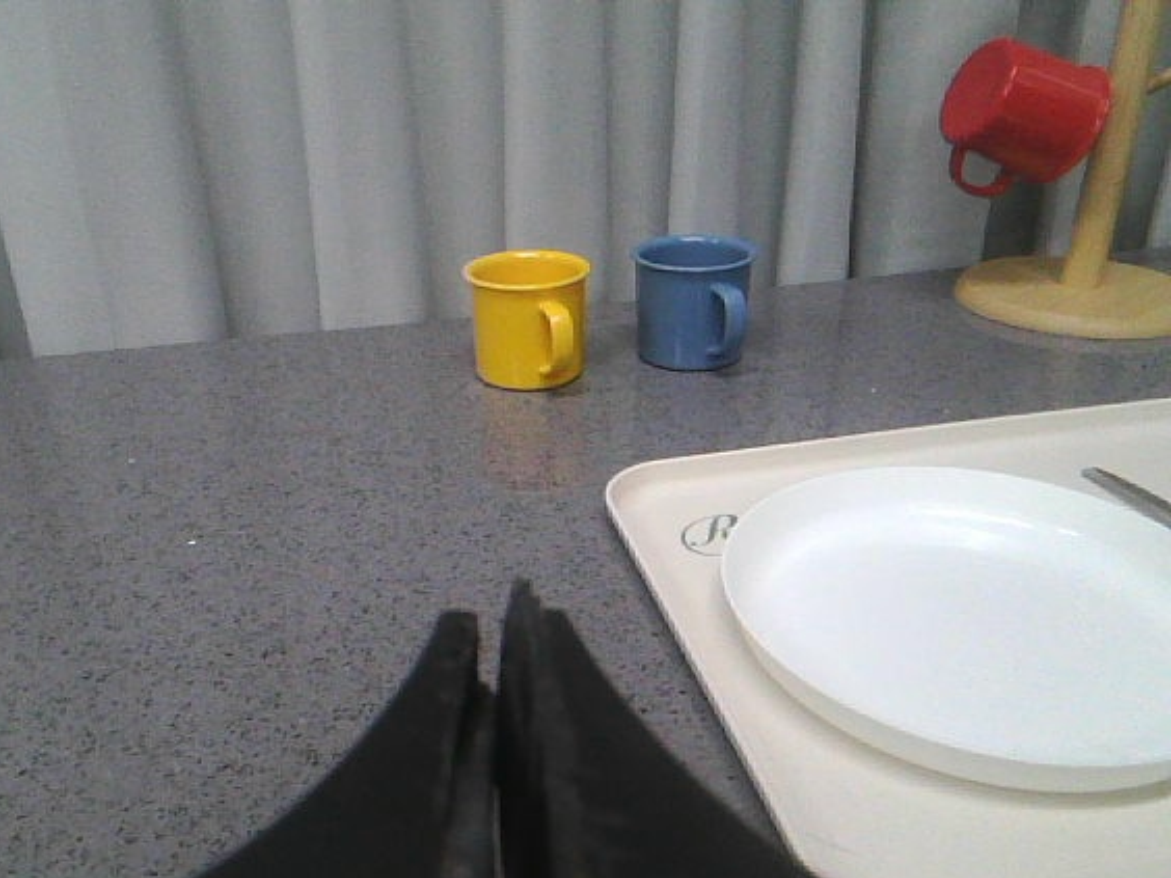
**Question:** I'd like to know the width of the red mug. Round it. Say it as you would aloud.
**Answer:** Four inches

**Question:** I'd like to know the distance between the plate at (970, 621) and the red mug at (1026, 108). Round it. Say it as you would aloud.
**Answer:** Fifteen inches

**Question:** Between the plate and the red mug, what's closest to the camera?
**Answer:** The plate

